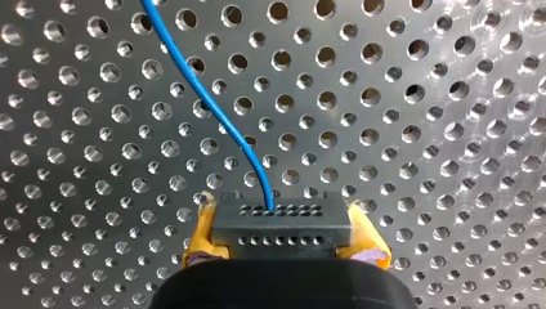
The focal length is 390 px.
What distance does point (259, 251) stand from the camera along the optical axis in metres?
0.126

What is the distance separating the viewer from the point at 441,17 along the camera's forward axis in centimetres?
16.8

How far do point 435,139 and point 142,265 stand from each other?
0.179 metres

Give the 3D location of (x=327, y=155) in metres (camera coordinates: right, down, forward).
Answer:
(0.027, -0.005, 0.197)

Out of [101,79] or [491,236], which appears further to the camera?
[491,236]

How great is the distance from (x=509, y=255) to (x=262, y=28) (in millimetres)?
186

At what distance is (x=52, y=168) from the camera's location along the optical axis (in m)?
0.205

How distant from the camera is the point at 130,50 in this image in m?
0.182

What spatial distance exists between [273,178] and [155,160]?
0.062 meters

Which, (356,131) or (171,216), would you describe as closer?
(356,131)

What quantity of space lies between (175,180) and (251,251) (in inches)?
3.81

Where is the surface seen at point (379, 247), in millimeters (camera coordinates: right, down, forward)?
(33, 26, 121)

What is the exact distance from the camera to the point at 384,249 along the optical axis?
0.404ft

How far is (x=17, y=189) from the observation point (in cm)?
21.2

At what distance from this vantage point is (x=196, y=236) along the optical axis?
0.424ft

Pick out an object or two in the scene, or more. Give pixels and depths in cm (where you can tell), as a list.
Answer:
- connector (281, 225): 12.2 cm
- blue cable (213, 102)

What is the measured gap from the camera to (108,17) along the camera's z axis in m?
0.171
